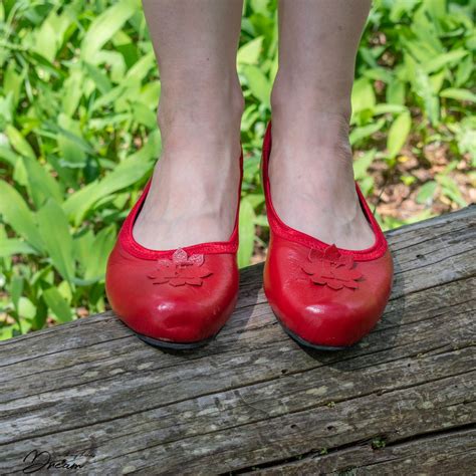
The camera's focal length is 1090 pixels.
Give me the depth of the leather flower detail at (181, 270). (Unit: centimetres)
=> 73.6 cm
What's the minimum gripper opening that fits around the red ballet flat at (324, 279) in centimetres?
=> 8.9 cm
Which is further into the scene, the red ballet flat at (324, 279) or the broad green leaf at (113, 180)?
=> the broad green leaf
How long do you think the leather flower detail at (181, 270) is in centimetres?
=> 4.2 cm
